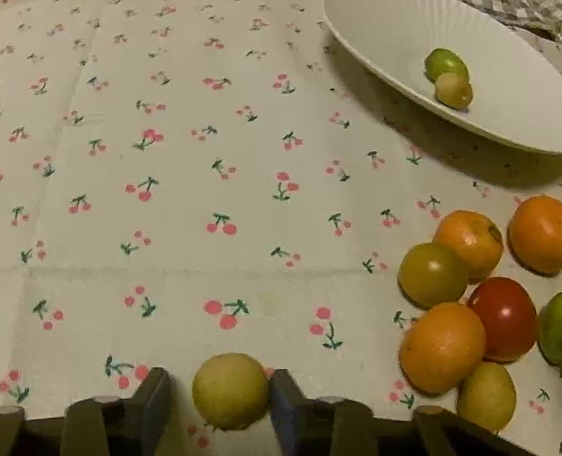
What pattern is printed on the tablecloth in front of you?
Small pink cherries with green leaves
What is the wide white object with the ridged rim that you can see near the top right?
It is a white plate or shallow bowl.
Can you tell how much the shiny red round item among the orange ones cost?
No, I can't tell its price from the photo.
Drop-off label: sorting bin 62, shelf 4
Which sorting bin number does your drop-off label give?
Bin 62
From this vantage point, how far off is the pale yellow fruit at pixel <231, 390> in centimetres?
Around 14.0cm.
